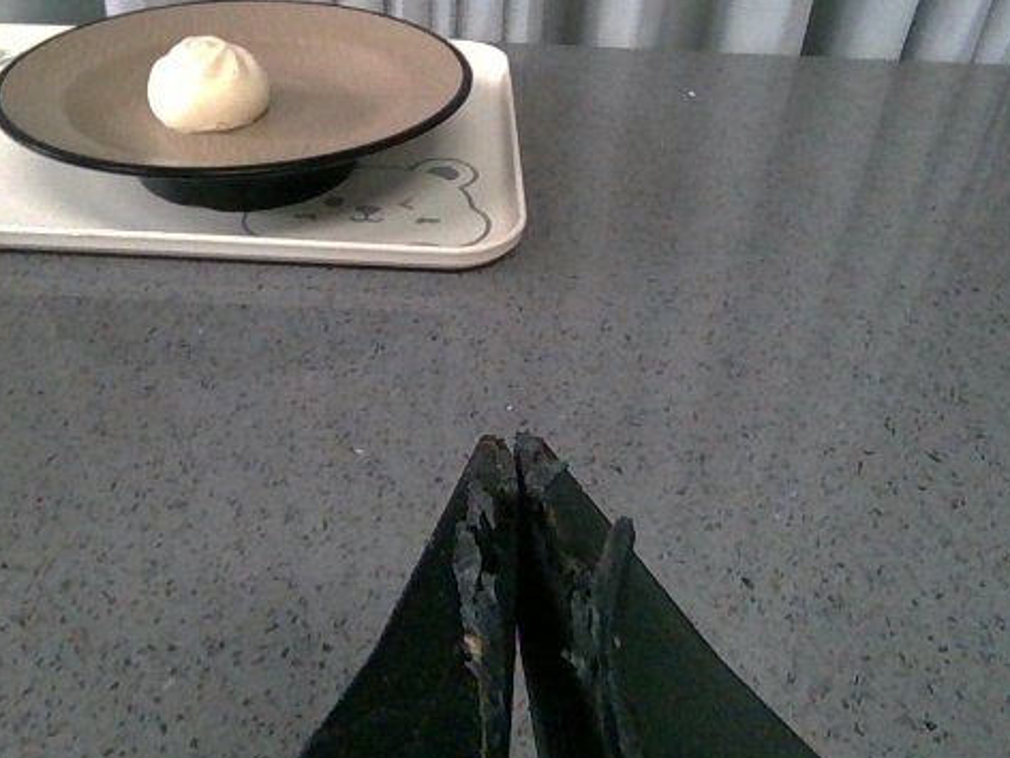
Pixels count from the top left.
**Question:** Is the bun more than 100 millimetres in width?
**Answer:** No

